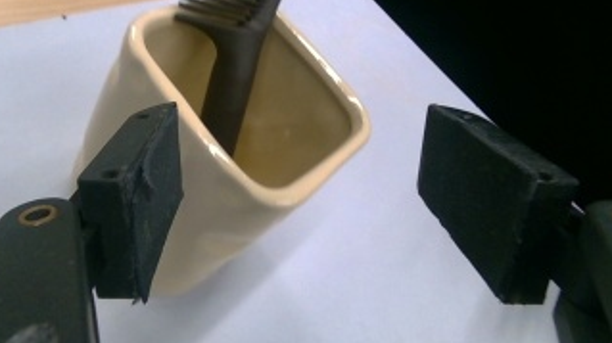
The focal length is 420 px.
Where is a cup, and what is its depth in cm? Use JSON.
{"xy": [306, 125], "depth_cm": 19.3}
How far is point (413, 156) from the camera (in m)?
0.380
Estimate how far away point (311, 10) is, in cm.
44.6
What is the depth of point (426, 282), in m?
0.295
